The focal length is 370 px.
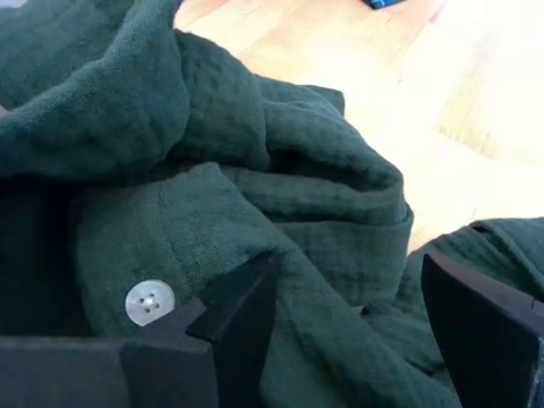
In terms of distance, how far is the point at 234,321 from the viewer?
70 millimetres

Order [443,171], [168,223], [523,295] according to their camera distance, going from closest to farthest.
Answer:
[523,295] < [168,223] < [443,171]

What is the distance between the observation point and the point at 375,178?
0.428 ft

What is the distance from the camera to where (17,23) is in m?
0.11

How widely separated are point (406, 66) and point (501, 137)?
94mm

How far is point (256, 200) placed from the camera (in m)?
0.12

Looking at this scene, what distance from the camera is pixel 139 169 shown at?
0.371ft

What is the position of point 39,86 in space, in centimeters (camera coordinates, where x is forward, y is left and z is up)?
(10.7, 6.4, 3.2)

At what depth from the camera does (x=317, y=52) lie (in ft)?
0.94

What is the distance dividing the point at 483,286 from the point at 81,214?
10.8cm

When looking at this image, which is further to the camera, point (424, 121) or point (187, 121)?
point (424, 121)

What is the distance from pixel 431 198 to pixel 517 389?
6.60 inches

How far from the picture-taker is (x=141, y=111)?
10.0 centimetres

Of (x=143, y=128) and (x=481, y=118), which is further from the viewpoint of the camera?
(x=481, y=118)

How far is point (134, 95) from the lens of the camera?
0.317 ft

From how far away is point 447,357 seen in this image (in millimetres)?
86

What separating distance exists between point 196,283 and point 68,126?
4.8cm

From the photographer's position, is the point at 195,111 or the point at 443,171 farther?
the point at 443,171

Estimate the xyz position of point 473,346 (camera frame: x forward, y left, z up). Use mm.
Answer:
(74, -43, -30)

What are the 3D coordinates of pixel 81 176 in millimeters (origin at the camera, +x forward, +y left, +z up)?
(105, 52, 8)

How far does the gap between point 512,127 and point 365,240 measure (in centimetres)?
21.1

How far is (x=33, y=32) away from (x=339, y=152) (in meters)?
0.10

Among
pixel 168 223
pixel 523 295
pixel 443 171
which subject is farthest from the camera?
pixel 443 171
